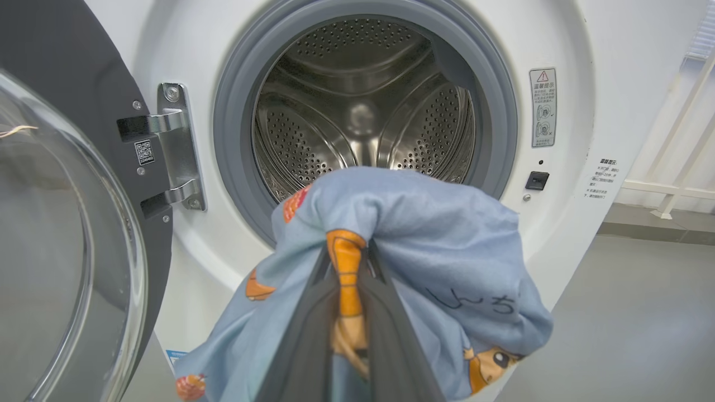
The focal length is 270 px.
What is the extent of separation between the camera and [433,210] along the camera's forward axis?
0.096 metres

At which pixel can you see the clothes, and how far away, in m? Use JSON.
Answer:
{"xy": [446, 245], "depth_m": 0.097}

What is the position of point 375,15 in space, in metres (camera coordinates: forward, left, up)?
(0.251, -0.019, 0.164)

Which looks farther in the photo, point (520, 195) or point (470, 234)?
point (520, 195)

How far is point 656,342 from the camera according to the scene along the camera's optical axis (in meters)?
0.675

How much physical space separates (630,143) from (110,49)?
494mm

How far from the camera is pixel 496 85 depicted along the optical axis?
0.896 feet

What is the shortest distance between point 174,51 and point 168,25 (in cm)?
2.2

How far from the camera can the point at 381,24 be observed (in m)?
0.267

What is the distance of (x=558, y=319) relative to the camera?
0.732 metres

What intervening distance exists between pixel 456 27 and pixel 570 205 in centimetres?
24.0

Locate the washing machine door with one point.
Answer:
(55, 252)

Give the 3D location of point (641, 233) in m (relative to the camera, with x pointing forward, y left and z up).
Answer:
(1.174, -1.283, -0.177)

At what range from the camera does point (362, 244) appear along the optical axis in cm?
8.7

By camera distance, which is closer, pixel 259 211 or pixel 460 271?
pixel 460 271

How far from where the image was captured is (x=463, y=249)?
0.318 feet

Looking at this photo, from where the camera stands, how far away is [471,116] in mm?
310

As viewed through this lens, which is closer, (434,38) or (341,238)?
(341,238)

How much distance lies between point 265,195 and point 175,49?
177 millimetres
